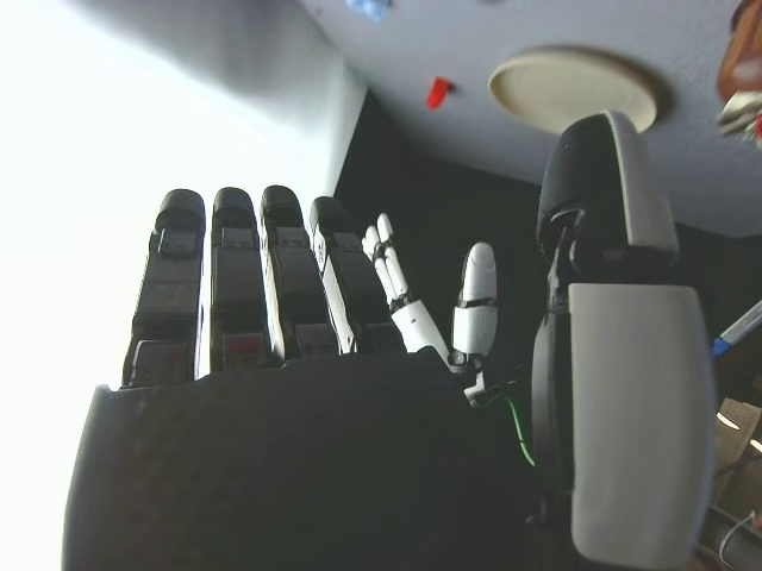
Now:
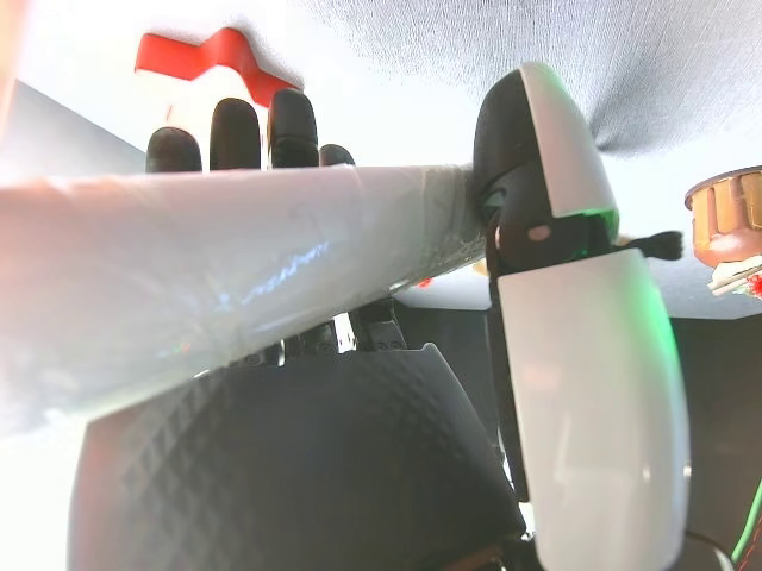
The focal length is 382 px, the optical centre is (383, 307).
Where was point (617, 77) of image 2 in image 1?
out of view
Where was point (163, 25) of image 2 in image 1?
out of view
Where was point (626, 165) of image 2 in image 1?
out of view
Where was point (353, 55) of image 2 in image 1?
out of view
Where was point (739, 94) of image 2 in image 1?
out of view
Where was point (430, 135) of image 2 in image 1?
out of view
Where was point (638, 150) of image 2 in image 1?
out of view
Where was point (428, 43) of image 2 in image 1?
out of view
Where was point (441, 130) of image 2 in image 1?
out of view
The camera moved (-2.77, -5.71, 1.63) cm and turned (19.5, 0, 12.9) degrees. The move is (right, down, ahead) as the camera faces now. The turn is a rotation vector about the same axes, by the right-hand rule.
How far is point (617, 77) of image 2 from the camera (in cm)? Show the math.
In image 1: out of view, so can't triangulate
Depth ~ 14.6 cm
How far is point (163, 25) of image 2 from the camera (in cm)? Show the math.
In image 1: out of view, so can't triangulate
Depth ~ 14.0 cm
